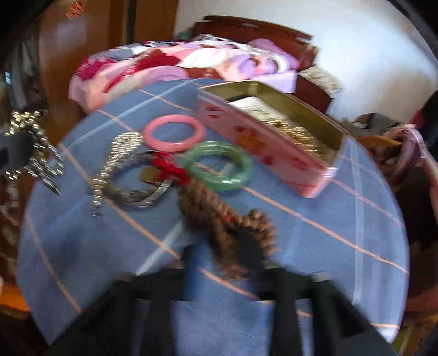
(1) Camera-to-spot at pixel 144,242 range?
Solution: Maybe 11.2 cm.
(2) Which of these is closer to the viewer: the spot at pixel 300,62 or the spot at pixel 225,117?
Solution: The spot at pixel 225,117 is nearer the lens.
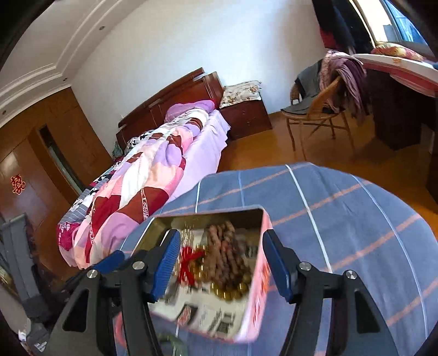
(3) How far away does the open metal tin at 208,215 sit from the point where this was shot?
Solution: Around 22.2 cm.
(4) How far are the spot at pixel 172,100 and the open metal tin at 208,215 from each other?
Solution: That's roughly 224.8 cm.
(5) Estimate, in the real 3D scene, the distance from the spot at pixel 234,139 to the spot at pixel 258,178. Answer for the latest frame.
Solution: That's roughly 187.3 cm.
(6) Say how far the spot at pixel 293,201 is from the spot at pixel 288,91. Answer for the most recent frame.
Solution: I'd say 222.3 cm.
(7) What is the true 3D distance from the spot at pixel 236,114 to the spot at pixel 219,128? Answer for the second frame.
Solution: It's about 37.1 cm.
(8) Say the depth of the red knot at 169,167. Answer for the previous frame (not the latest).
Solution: Depth: 14.7 cm.
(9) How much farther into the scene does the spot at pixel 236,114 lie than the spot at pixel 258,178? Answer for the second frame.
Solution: I'd say 154.6 cm.
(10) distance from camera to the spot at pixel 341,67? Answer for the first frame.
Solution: Approximately 127.0 cm.
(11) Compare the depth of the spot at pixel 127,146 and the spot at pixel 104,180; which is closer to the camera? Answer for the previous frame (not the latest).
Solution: Looks like the spot at pixel 104,180.
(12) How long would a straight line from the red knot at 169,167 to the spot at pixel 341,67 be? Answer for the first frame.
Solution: ~242.8 cm
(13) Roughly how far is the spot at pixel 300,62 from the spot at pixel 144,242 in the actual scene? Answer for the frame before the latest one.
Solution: They're about 225.6 cm apart.
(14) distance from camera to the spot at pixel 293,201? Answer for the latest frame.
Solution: 22.0 cm.
